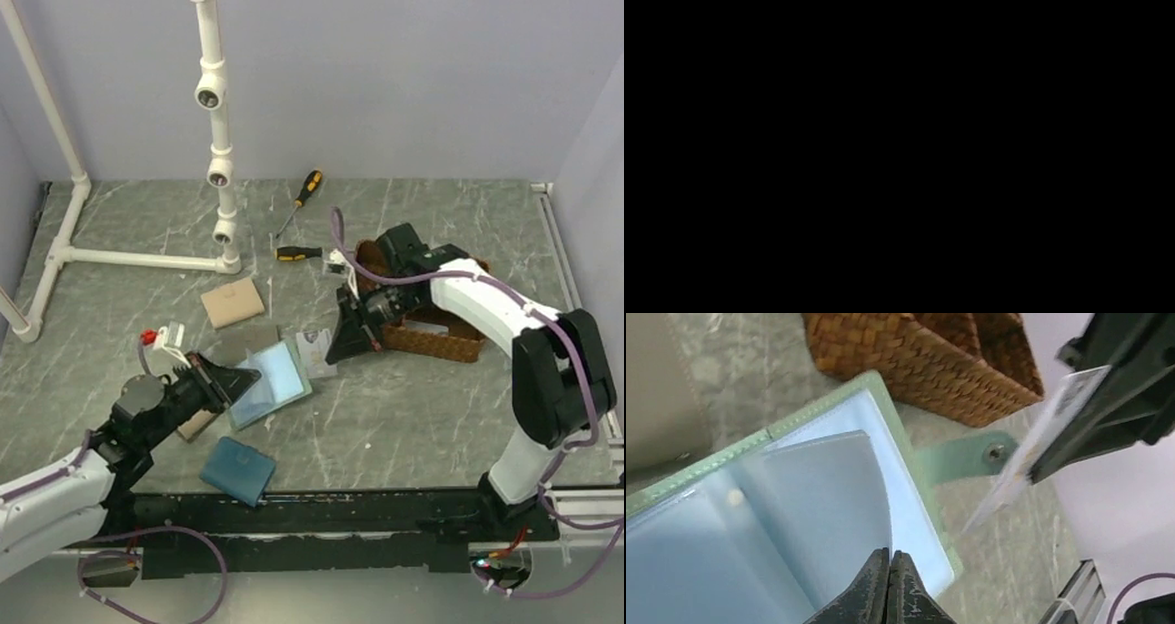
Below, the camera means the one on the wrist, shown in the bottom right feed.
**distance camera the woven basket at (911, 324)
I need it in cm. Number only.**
30.9

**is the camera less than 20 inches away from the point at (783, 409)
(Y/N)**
Y.

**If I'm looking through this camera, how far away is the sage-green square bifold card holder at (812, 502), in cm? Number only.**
17.5

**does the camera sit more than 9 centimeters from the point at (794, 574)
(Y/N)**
Y.

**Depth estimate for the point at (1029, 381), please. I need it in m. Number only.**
0.517

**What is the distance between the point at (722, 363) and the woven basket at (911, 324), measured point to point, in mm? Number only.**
116

